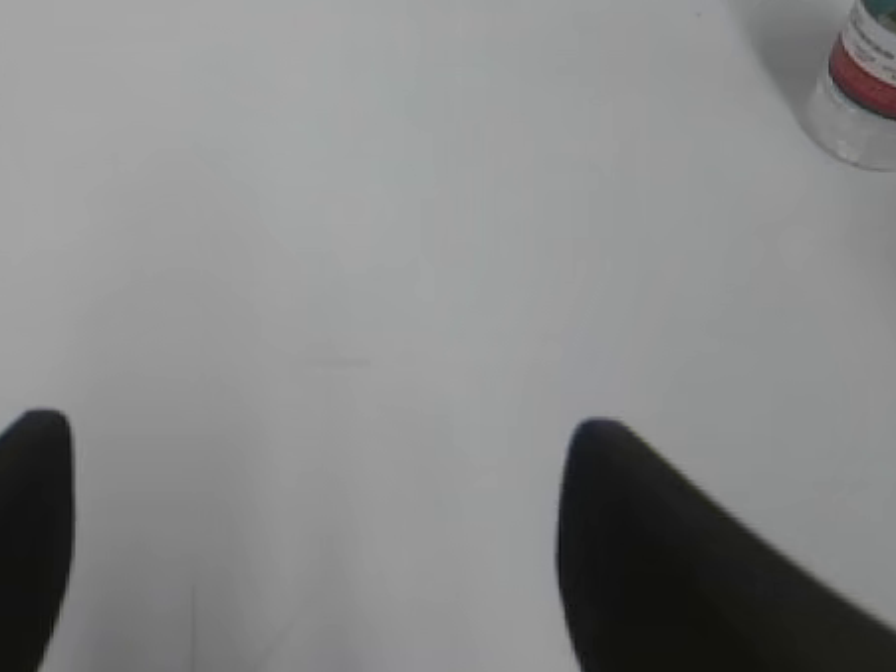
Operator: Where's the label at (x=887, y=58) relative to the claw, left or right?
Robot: right
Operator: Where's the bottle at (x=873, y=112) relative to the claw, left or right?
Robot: right
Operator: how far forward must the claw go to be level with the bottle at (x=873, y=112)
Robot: 319 millimeters
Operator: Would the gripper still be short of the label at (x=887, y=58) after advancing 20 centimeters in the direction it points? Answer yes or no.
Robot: yes
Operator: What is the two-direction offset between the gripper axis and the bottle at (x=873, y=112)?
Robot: right 243 millimeters / down 42 millimeters
